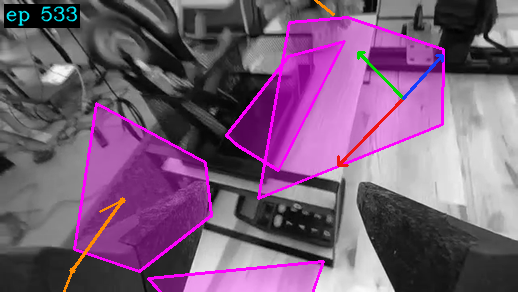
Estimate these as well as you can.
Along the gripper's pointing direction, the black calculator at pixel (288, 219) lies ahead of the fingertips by 0.210 m.
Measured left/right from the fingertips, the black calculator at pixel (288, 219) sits 0.027 m to the right.
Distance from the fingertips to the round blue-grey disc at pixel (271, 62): 0.260 m.
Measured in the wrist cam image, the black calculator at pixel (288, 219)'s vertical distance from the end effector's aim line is 0.159 m down.
